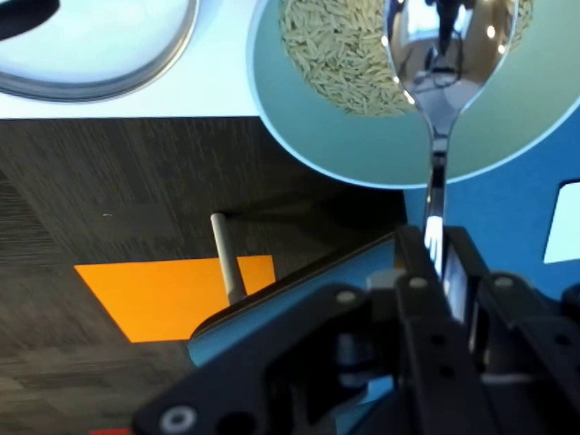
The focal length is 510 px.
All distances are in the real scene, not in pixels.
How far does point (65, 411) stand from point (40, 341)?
0.77 m

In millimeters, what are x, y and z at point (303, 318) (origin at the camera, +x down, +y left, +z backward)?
(22, -3, -113)

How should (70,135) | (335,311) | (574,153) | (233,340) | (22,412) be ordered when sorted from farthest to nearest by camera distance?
(22,412) > (70,135) > (233,340) > (574,153) > (335,311)

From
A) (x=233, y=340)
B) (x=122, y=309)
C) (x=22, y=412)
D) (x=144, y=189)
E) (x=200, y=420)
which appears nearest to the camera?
(x=200, y=420)

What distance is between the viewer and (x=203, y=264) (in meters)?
1.57

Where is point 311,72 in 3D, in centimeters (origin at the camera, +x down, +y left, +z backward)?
(-7.4, -1.1, -26.0)

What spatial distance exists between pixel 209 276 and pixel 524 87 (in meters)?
1.46

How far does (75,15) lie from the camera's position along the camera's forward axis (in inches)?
10.71

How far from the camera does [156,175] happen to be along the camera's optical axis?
1284mm

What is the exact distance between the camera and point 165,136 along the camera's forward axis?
3.911 ft

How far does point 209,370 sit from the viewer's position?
0.325 feet

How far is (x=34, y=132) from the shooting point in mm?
1189

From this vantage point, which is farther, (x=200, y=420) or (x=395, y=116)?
(x=395, y=116)

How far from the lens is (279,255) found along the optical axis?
154.4 centimetres

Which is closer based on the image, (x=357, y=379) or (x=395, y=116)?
(x=357, y=379)

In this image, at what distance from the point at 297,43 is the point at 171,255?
1.36 m

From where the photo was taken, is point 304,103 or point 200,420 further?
point 304,103

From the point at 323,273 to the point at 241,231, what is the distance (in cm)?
55.2

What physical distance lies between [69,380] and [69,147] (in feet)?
4.61

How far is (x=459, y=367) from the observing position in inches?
3.50

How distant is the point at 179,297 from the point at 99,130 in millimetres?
716

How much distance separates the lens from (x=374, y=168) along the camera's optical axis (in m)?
0.27

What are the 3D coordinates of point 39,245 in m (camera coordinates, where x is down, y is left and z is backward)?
(0.076, 0.690, -1.502)
